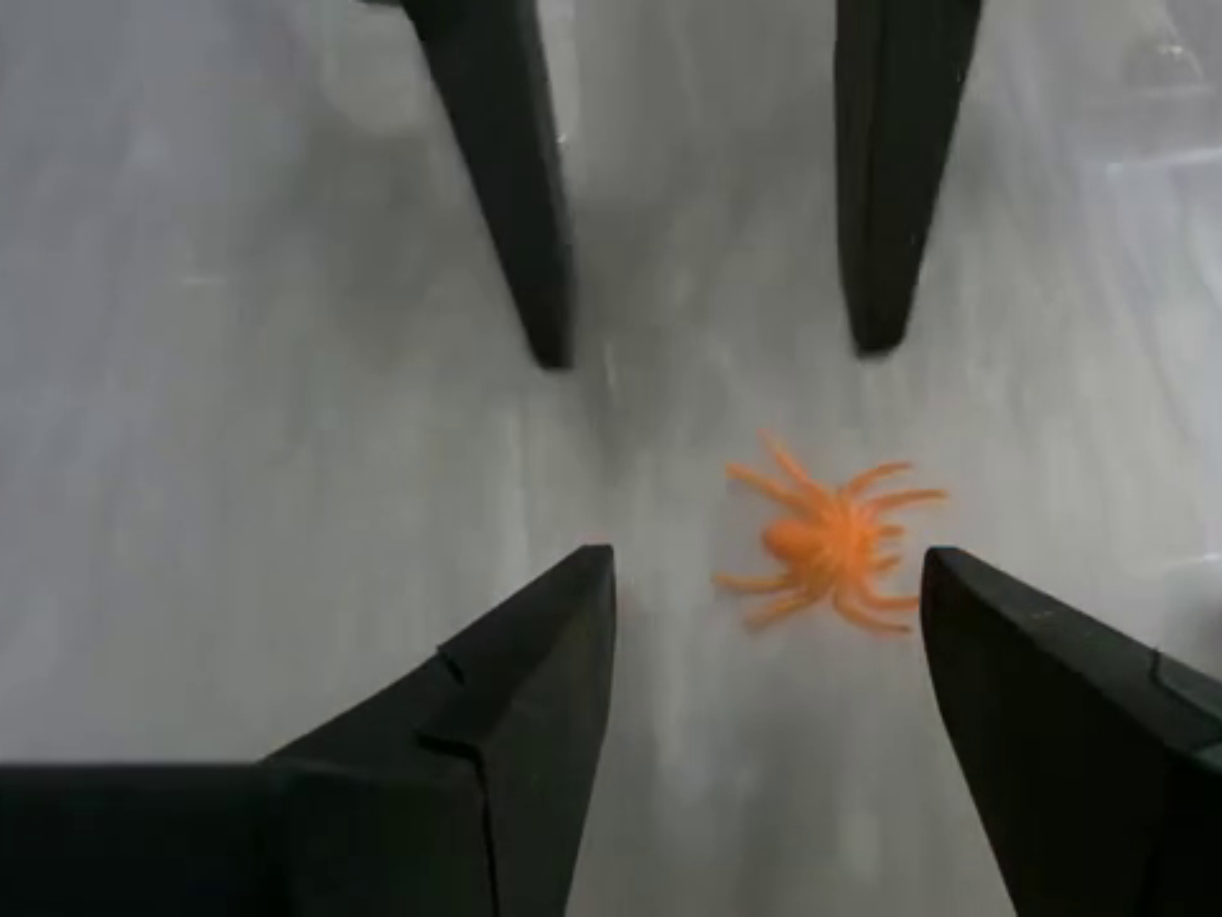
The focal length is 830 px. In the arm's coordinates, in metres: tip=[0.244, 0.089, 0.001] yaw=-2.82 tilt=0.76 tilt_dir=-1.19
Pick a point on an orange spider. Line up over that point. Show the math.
Orange spider: pixel (828, 541)
Spot straight below the gripper: (790, 611)
Gap right in the picture ≈ 0.006 m
Gap up in the picture ≈ 0.011 m
Picture right, in the arm's axes = (cos(yaw), sin(yaw)) = (cos(-2.82), sin(-2.82)) = (-0.949, -0.316)
Picture up, in the arm's axes = (-sin(yaw), cos(yaw)) = (0.316, -0.949)
Move = gap right · picture right + gap up · picture up = 0.006 · (-0.949, -0.316) + 0.011 · (0.316, -0.949) = (-0.002, -0.012) m
Target = tip + move = (0.244, 0.089) + (-0.002, -0.012) = (0.242, 0.077) m
Length of the move = √((-0.002)² + (-0.012)²) = 0.012 m
Lined up to begin with (within 0.02 m)? 0.012 < 0.02, so yes
